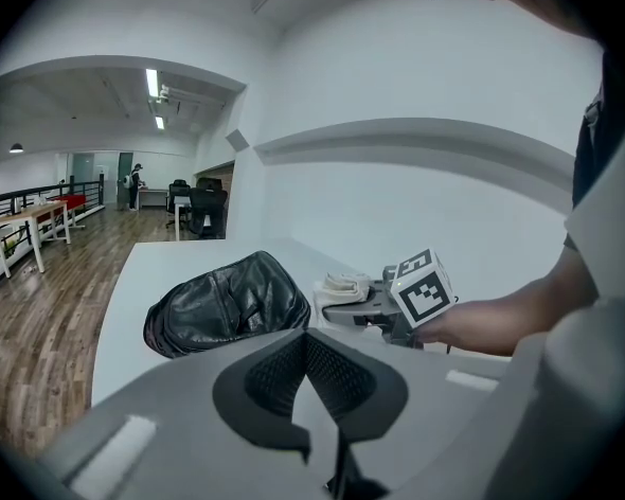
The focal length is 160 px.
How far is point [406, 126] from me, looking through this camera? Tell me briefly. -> Around 0.542m.
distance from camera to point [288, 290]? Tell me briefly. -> Close to 0.287m.
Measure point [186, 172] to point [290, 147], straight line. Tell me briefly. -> Roughly 5.373m.
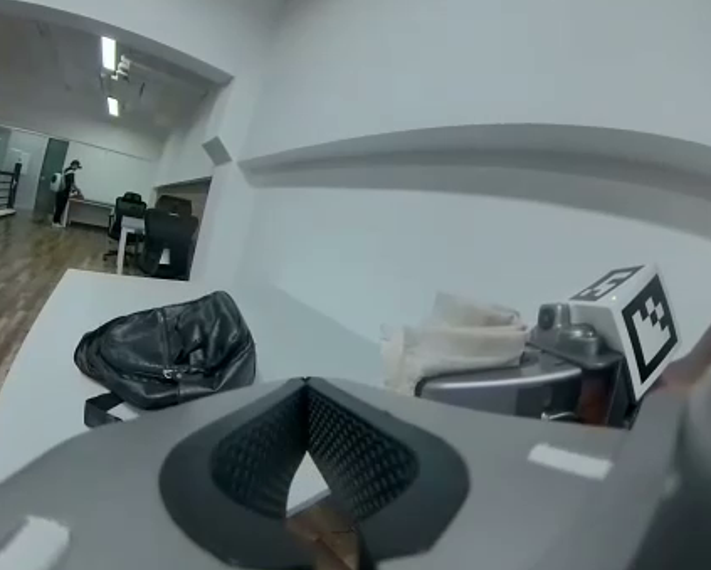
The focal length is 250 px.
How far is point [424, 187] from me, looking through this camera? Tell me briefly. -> Around 0.873m.
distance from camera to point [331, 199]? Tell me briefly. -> Close to 1.150m.
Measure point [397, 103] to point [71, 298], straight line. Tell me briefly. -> Roughly 1.190m.
